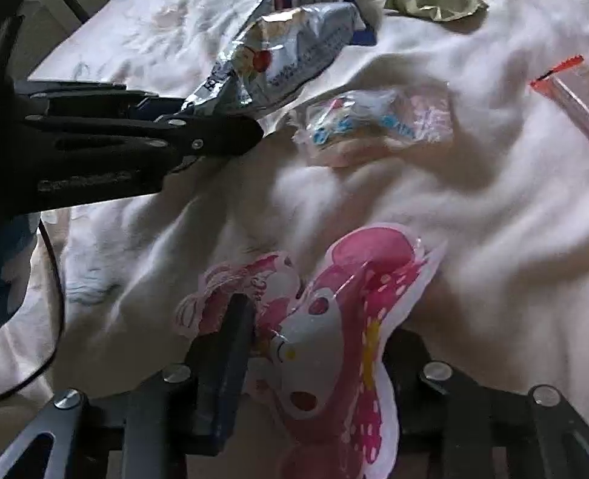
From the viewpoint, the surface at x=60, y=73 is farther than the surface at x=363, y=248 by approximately 9.0 inches.
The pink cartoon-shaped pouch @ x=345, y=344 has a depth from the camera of 4.2 inches.
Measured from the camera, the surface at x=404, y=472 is 3.8 inches away.
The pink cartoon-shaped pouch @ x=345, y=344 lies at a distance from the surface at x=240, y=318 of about 1.2 inches.
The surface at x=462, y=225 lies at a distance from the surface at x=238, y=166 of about 4.2 inches.
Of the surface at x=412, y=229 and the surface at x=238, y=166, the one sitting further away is the surface at x=238, y=166.
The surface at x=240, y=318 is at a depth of 4.1 inches.
